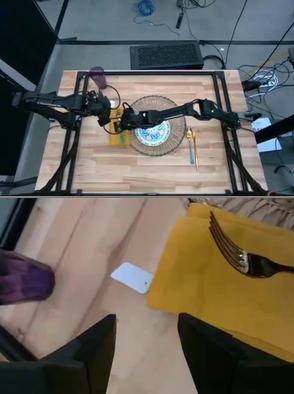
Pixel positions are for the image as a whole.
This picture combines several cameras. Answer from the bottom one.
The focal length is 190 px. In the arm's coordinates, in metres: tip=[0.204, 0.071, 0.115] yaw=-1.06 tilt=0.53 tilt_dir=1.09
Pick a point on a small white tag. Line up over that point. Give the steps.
Small white tag: at (131, 277)
Where the gripper would land: (170, 315)
Gap right in the image ≈ -0.052 m
Gap up in the image ≈ 0.048 m
Image right, in the arm's axes = (cos(yaw), sin(yaw)) = (cos(-1.06), sin(-1.06)) = (0.489, -0.872)
Image up, in the arm's axes = (-sin(yaw), cos(yaw)) = (0.872, 0.489)
Move = gap right × image right + gap up × image up = -0.052 × (0.489, -0.872) + 0.048 × (0.872, 0.489) = (0.016, 0.069) m
Target = tip + move = (0.204, 0.071) + (0.016, 0.069) = (0.220, 0.140) m
Length of the move = √(0.016² + 0.069²) = 0.071 m
Lined up before moving (within 0.02 m)? 0.071 ≥ 0.02, so no
